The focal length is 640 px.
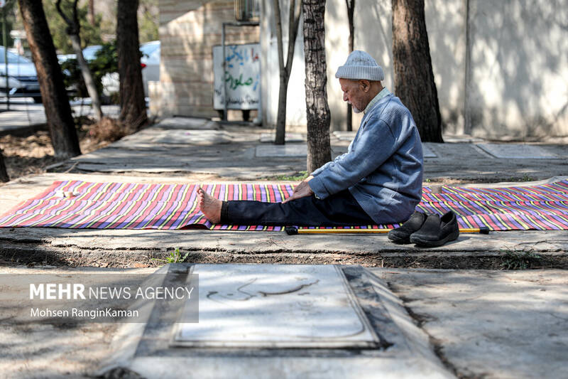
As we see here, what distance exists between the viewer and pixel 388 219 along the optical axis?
14.5 ft

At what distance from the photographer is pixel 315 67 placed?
5.90 m

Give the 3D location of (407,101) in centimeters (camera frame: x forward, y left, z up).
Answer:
(919, -178, 127)

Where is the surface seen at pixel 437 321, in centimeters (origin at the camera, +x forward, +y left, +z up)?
(289, -70, -60)

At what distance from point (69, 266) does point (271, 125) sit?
857 centimetres

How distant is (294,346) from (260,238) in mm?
1938

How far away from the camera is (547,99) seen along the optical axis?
10133 mm

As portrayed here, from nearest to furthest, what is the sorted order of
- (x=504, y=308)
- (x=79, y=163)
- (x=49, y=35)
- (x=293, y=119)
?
1. (x=504, y=308)
2. (x=79, y=163)
3. (x=49, y=35)
4. (x=293, y=119)

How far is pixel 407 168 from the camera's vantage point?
168 inches

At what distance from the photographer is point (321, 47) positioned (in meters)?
5.88

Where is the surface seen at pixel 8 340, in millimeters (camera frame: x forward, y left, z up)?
(2742, 1185, -647)

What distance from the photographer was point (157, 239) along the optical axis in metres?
4.25

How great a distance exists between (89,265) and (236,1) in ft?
33.7

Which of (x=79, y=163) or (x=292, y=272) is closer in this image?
(x=292, y=272)

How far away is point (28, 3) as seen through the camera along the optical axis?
363 inches

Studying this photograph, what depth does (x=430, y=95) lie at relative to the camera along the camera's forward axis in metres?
9.23

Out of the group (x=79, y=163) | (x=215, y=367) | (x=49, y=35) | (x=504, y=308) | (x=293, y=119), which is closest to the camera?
(x=215, y=367)

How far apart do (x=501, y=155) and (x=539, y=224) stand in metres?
3.95

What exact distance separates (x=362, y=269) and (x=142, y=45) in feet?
62.5

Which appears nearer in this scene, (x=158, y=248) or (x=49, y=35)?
(x=158, y=248)

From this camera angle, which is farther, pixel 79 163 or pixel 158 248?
pixel 79 163

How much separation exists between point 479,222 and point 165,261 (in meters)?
2.25

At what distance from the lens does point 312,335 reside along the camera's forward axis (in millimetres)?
2477
